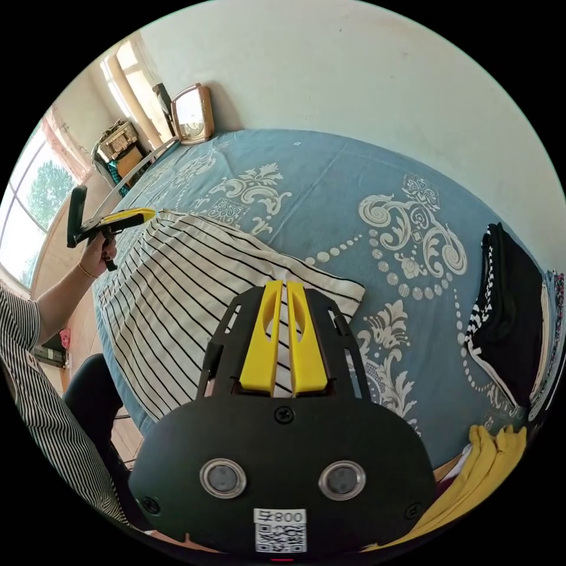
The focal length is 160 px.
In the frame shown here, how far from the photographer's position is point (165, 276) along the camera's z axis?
1.047ft

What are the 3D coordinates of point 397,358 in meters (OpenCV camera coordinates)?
(0.167, 0.106, 0.198)

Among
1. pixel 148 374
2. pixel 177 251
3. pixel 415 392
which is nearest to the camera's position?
pixel 415 392

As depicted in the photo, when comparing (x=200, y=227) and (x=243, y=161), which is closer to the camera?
(x=200, y=227)

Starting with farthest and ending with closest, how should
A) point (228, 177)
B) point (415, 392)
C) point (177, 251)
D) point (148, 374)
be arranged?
point (228, 177), point (177, 251), point (148, 374), point (415, 392)

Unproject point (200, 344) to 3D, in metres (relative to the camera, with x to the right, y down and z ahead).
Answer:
(-0.146, 0.099, 0.253)

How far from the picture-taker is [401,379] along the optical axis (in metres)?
0.18

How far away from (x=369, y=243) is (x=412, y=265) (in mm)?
90

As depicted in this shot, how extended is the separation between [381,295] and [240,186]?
0.45 meters

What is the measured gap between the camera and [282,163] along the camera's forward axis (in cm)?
42.4

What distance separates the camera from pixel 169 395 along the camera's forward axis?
0.23 meters

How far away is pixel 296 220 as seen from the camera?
12.96 inches

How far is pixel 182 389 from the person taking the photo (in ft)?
0.75

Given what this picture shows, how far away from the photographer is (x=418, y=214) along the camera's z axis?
0.929 ft

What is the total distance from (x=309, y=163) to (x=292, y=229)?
265mm

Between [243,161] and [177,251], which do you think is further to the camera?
[243,161]

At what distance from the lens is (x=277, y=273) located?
27.2cm

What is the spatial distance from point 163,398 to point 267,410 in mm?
339

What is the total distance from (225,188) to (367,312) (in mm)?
490

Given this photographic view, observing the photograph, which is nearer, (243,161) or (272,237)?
(272,237)

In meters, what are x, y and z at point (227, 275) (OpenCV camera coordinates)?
(-0.103, -0.020, 0.287)

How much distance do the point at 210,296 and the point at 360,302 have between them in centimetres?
25.5

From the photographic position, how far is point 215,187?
0.44m
